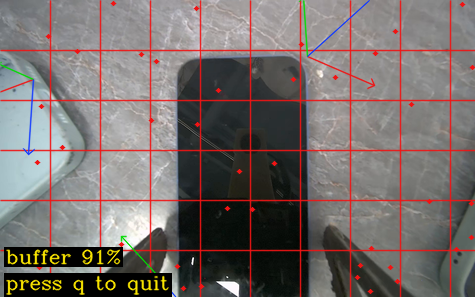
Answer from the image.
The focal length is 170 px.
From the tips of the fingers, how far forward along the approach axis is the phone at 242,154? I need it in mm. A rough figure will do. 21
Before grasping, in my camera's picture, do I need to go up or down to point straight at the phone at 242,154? up
